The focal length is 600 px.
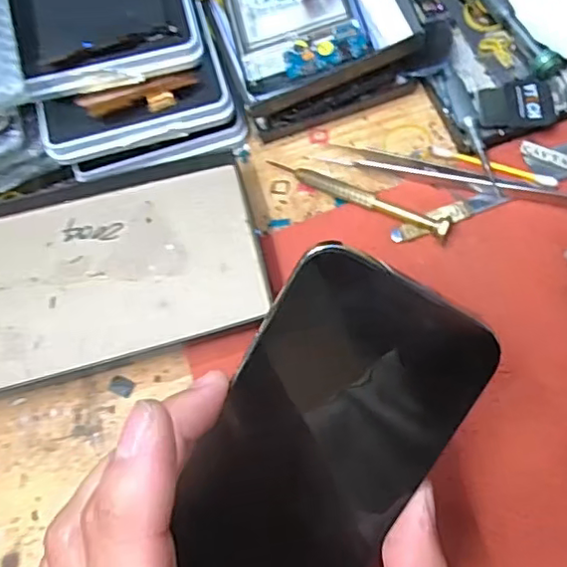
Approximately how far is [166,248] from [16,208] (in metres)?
0.103

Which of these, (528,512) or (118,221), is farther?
(118,221)

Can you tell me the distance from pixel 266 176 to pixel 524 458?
200 mm

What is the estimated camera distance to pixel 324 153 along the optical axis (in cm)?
34.7

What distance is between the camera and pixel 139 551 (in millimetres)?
136

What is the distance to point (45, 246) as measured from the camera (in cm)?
32.5

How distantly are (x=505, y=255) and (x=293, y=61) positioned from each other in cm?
15.2

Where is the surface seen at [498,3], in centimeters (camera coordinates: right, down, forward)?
(13.0, -17.0, 34.3)

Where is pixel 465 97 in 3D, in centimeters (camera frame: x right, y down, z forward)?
(10.3, -10.6, 32.9)

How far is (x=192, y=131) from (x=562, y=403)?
0.770 feet

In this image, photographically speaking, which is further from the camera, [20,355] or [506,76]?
[506,76]

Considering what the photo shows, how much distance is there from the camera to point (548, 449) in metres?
0.271

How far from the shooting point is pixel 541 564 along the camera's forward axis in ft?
0.854

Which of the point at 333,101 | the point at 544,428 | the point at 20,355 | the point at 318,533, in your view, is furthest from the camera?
the point at 333,101

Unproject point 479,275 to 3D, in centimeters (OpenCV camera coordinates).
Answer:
(10.1, -0.4, 30.4)

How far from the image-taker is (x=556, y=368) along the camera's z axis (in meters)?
0.278

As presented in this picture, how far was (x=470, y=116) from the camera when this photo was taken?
0.318 m

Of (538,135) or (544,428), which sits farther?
(538,135)

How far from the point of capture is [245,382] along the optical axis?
0.262 meters

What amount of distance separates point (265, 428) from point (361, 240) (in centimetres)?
11.4

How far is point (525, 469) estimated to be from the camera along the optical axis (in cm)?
27.1

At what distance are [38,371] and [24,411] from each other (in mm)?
29

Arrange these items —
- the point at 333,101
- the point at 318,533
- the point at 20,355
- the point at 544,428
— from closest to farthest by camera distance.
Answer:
the point at 318,533, the point at 544,428, the point at 20,355, the point at 333,101
